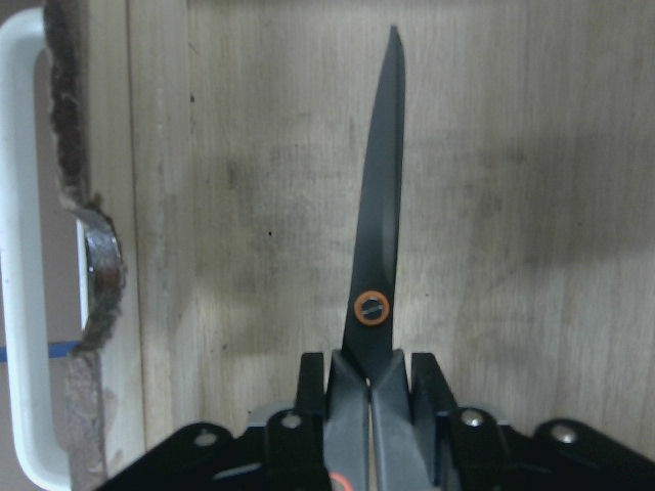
the blade longest dimension: 9.5 centimetres
